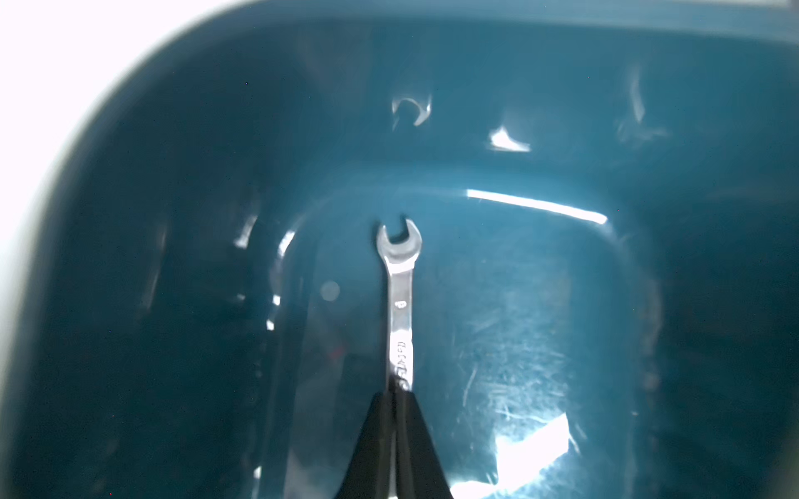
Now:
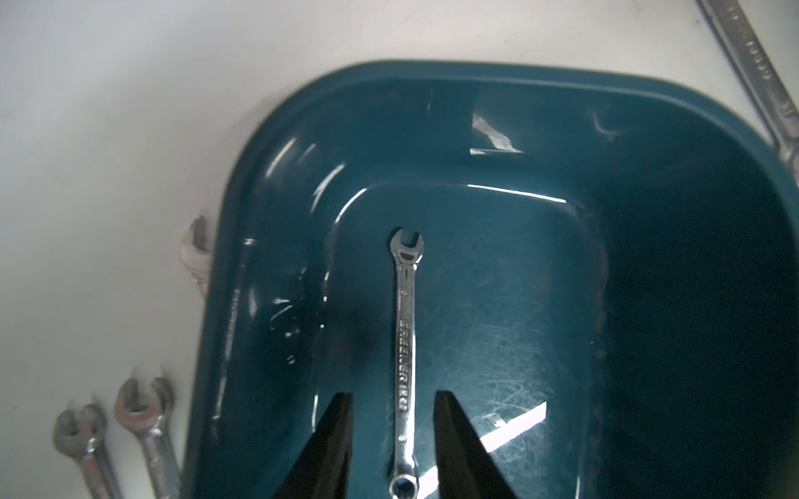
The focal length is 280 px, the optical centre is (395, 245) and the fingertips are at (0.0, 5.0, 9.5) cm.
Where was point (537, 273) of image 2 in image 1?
[558, 313]
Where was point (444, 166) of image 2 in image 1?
[433, 169]
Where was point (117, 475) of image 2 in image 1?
out of view
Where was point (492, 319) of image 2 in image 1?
[495, 375]
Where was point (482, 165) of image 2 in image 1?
[485, 169]
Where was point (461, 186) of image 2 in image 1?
[458, 195]
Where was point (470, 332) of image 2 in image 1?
[466, 391]
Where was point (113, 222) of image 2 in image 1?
out of view
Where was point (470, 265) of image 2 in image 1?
[467, 300]
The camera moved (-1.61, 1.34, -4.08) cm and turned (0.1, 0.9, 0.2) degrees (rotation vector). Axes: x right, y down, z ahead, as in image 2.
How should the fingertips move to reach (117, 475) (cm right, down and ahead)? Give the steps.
In image 1: out of view, so can't triangulate
Depth ≈ 14.3 cm
Right of the camera ≈ -14.3 cm
Down from the camera ≈ 11.1 cm
Offset = (right, down, depth) − fingertips = (-14.3, 11.1, 14.3) − (0.0, 5.0, 9.5) = (-14.3, 6.1, 4.8) cm
If I closed now, would that point be between the fingertips? no
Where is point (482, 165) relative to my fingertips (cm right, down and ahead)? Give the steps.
In image 1: (485, 169)
Lens distortion: small
Corrected for the turn = (485, 169) rotated by (-0.1, -0.9, -0.2) degrees = (480, 170)
Disparity in y = 170 − 165 = 5 px, too small to triangulate
Depth ≈ 13.0 cm
Right of the camera ≈ 4.0 cm
Down from the camera ≈ -3.5 cm
Offset = (right, down, depth) − fingertips = (4.0, -3.5, 13.0) − (0.0, 5.0, 9.5) = (4.0, -8.5, 3.5) cm
If I closed now, would that point be between the fingertips? no
